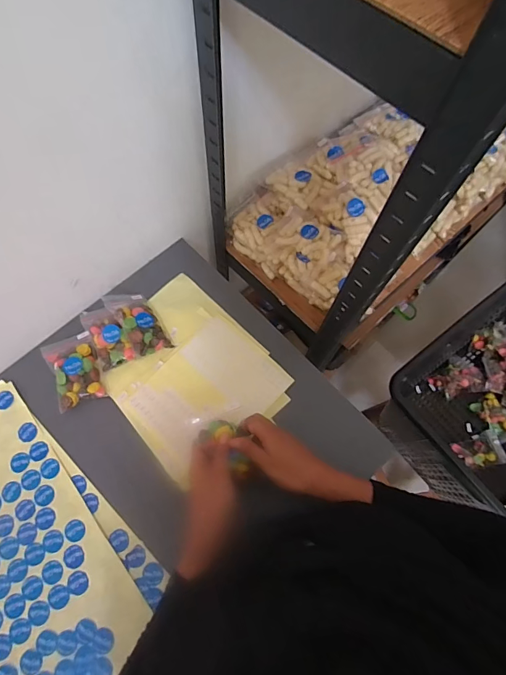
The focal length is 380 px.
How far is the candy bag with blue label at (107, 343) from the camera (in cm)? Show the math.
Edge pixels: (95, 309), (120, 365)
Actual span ≈ 9.4 cm
Apparent span = √((120 − 95)² + (365 − 309)²) = 61 px
Distance from the camera = focal length × actual span ÷ apparent span = 380 × 9.4 ÷ 61 = 58.6 cm
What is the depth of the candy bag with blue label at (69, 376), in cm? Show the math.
Edge pixels: (54, 342), (75, 406)
Actual span ≈ 10.3 cm
Apparent span = √((75 − 54)² + (406 − 342)²) = 67 px
Distance from the camera = focal length × actual span ÷ apparent span = 380 × 10.3 ÷ 67 = 58.4 cm
